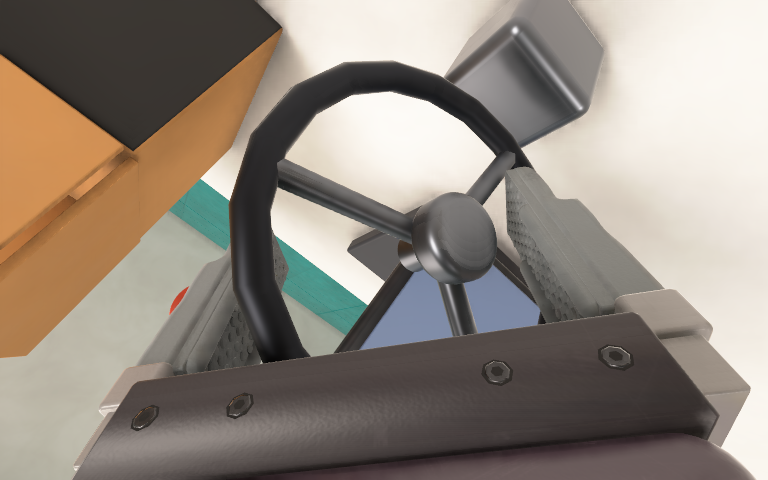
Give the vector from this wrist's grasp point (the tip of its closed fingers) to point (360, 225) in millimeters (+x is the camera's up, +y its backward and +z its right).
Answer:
(9, -244, -27)

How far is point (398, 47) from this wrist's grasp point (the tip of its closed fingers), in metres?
0.125

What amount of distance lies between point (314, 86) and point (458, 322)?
8.2 centimetres

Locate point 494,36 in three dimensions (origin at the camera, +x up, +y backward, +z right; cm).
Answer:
(7.9, -14.5, 4.3)

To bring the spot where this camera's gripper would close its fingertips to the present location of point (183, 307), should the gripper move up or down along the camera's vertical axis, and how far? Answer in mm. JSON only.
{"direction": "down", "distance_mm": 26}

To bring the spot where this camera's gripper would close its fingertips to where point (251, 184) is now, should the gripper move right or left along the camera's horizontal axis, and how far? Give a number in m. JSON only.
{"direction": "left", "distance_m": 0.033}

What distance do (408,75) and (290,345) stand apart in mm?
95

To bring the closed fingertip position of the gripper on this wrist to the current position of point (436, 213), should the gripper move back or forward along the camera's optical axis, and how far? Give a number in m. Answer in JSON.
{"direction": "back", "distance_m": 0.047}

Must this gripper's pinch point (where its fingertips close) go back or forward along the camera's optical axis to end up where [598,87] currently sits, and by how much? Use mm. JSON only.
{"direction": "forward", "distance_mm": 34}

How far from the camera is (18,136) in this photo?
156 millimetres

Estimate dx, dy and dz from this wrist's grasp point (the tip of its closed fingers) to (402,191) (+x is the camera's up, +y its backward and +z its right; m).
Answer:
(0.035, -0.168, 0.014)

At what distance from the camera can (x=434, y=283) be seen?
27.4 centimetres

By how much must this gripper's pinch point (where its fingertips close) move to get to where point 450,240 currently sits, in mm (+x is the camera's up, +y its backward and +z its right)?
(-7, 48, 17)

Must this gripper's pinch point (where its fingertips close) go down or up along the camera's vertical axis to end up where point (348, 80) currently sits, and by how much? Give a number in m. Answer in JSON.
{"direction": "up", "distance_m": 0.041}

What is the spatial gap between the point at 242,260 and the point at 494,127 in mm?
109

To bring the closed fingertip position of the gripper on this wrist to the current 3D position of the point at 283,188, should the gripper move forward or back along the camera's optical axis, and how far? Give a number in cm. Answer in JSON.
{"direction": "back", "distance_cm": 5.6}

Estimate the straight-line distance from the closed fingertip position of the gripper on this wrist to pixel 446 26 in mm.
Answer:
119

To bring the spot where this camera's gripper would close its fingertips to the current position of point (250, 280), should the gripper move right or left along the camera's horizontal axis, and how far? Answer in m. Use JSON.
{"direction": "left", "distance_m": 0.032}

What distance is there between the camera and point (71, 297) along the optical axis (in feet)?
0.850

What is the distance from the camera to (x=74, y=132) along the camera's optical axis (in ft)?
0.547
